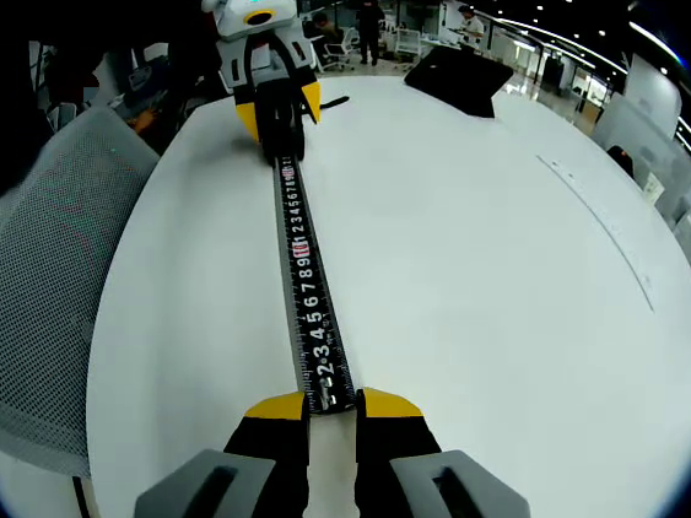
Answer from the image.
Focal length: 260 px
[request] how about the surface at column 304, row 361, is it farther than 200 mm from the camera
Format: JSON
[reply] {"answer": false}
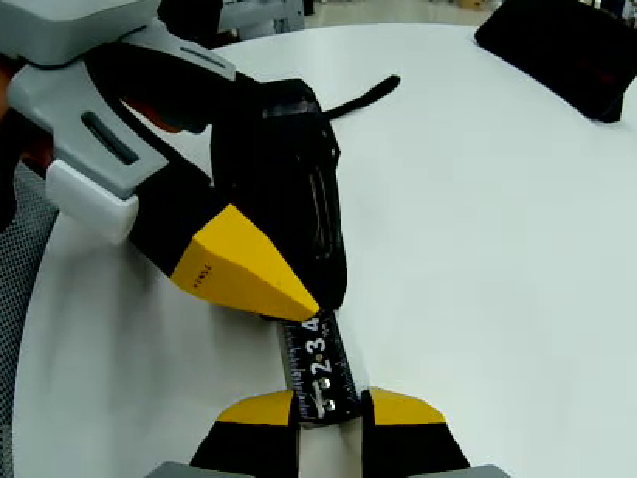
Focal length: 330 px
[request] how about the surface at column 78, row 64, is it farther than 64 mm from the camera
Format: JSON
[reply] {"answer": true}
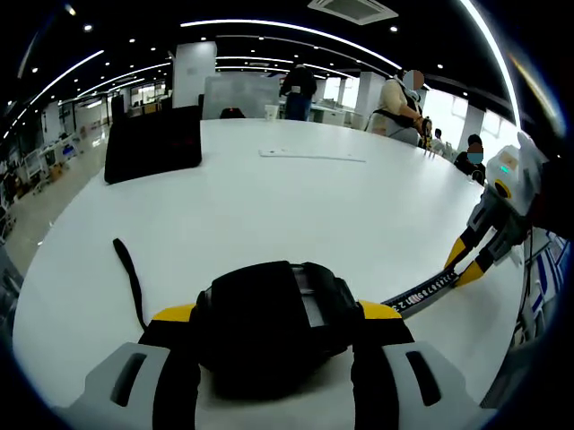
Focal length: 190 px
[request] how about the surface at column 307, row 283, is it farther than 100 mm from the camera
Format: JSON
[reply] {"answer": false}
